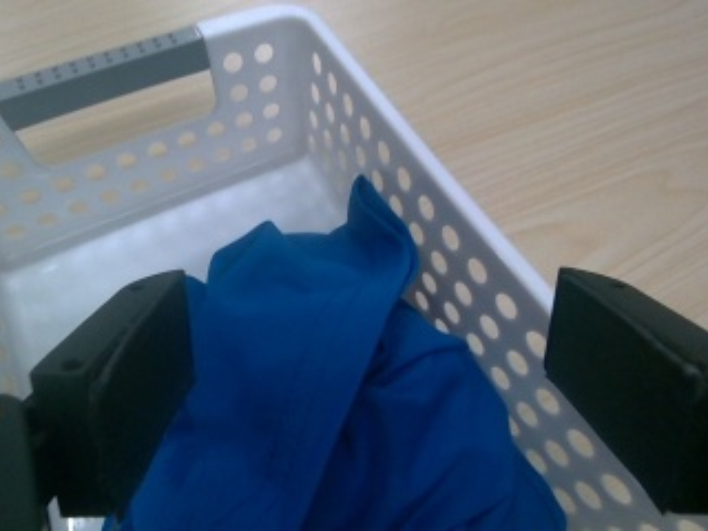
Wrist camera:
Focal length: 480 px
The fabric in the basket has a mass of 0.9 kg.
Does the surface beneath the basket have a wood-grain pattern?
Yes, the surface has a light wood-grain pattern.
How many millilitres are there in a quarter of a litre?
There are 250 millilitres in a quarter of a litre.
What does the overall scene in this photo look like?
A crumpled blue cloth lies in a white plastic basket with round holes in its sides and a grey handle. The basket rests on a light wood-grain surface. Dark gripper fingers are visible on the left and right.
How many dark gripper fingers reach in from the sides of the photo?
Two gripper fingers
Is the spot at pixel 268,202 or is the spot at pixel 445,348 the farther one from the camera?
the spot at pixel 268,202
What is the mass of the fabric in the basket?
0.9 kg
